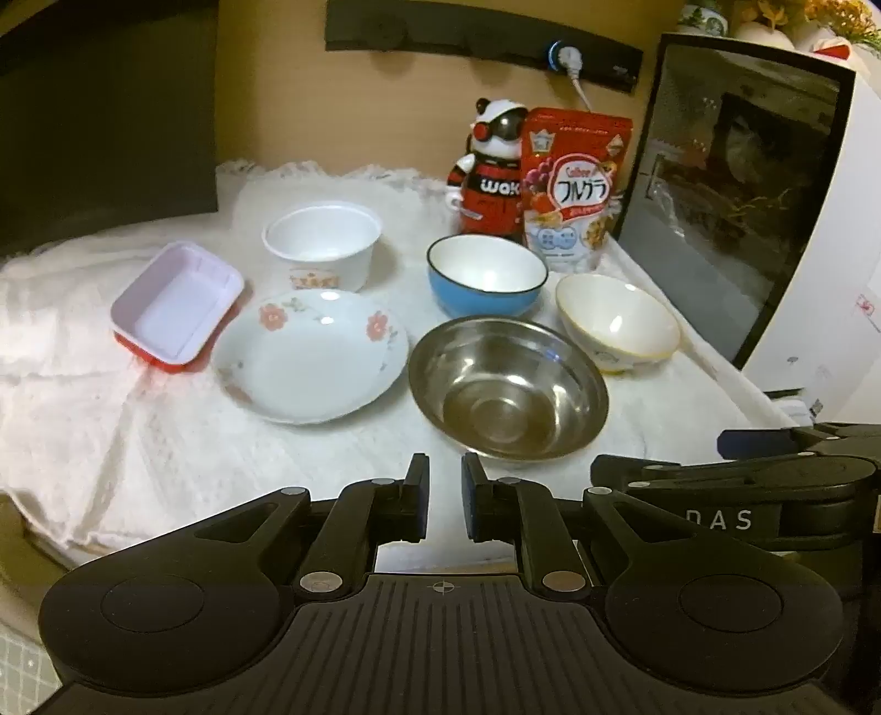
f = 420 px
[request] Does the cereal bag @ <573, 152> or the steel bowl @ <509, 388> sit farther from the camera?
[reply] the cereal bag
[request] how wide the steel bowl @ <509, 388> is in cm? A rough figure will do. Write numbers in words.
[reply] seventeen centimetres
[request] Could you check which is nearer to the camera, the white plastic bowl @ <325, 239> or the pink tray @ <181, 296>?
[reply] the pink tray
